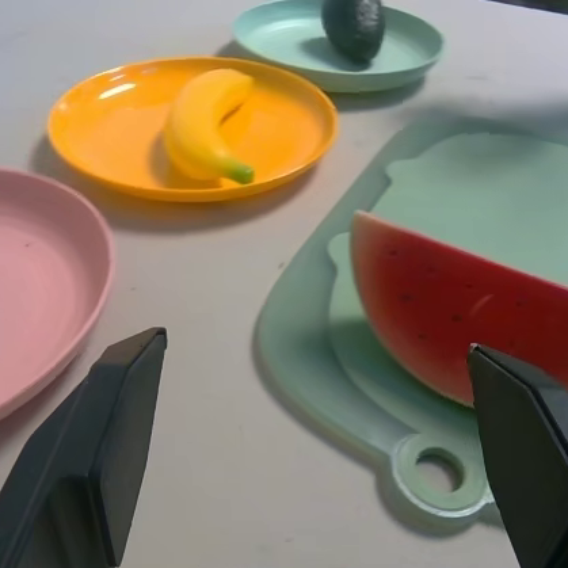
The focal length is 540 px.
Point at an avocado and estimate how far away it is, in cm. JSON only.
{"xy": [354, 26], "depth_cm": 48.8}
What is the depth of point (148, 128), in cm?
39.5
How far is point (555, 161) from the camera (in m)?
0.390
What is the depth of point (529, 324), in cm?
19.8
